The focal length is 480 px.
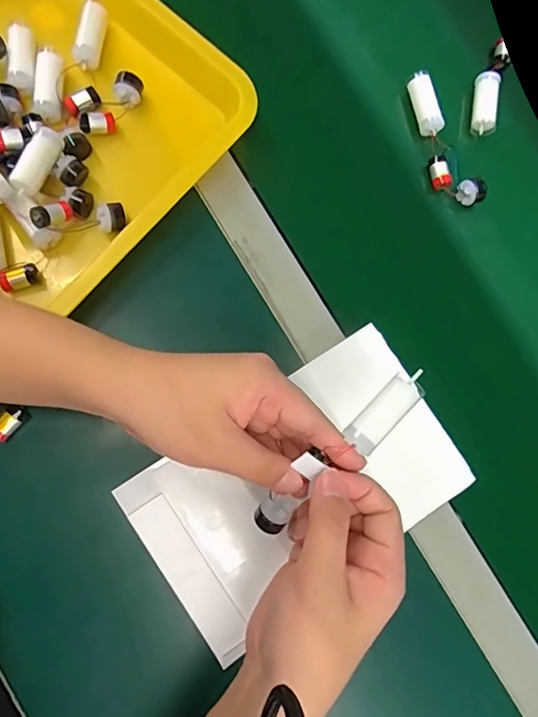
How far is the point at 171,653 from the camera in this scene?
13.34 inches

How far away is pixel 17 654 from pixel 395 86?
21.12 inches

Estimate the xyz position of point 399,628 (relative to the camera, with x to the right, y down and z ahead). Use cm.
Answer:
(11.1, 23.0, 41.3)

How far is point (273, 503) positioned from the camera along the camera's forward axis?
312 millimetres

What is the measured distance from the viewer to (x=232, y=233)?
398 mm

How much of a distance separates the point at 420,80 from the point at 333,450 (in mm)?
352

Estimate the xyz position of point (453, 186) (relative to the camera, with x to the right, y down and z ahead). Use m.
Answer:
(0.165, -0.154, 0.434)

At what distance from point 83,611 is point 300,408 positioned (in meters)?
0.216

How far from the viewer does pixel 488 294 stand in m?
0.459

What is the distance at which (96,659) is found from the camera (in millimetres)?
329

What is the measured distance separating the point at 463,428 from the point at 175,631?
1.171 feet

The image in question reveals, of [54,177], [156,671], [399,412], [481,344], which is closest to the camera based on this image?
[399,412]

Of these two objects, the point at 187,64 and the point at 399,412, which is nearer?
the point at 399,412

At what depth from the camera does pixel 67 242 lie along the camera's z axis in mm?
380

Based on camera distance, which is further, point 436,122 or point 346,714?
point 436,122

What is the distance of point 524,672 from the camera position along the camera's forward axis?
0.381 metres

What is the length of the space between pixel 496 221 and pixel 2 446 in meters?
0.455

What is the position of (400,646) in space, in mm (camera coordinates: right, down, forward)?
(110, 242, 407)

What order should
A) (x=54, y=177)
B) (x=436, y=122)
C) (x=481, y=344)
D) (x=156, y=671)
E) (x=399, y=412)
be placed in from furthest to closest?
(x=481, y=344) > (x=436, y=122) > (x=54, y=177) > (x=156, y=671) > (x=399, y=412)

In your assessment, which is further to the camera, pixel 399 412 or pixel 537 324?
pixel 537 324

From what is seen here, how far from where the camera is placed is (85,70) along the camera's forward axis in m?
0.394

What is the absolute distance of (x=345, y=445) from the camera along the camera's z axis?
0.285 meters

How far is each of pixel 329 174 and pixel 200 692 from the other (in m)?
0.425
